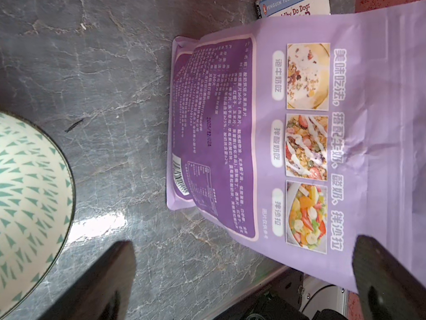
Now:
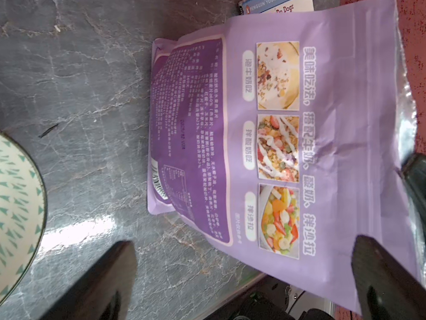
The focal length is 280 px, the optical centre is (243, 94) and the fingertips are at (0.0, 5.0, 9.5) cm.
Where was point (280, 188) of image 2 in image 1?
[308, 186]
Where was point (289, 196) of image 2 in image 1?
[317, 193]
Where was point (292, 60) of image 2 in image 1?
[322, 61]
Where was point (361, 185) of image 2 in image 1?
[393, 184]
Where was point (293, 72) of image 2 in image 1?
[323, 73]
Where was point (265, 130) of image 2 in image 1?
[293, 129]
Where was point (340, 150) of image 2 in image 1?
[371, 149]
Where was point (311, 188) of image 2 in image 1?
[340, 187]
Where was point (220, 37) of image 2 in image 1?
[249, 37]
